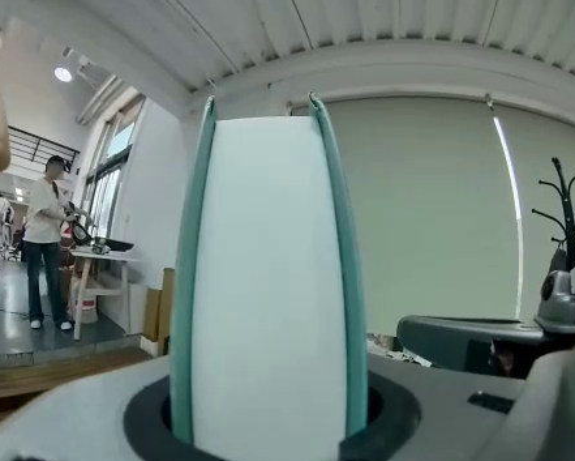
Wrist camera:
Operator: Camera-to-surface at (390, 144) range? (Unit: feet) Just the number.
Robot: 4.5
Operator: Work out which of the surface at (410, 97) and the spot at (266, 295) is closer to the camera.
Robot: spot at (266, 295)
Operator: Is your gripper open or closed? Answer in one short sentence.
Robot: My gripper is open, with its two teal fingers apart.
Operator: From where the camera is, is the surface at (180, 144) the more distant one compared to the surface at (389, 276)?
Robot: yes
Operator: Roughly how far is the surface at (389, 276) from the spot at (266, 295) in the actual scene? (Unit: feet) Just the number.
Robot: 4.6
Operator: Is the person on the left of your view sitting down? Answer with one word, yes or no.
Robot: No
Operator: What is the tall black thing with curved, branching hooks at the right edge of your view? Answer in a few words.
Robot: a coat rack
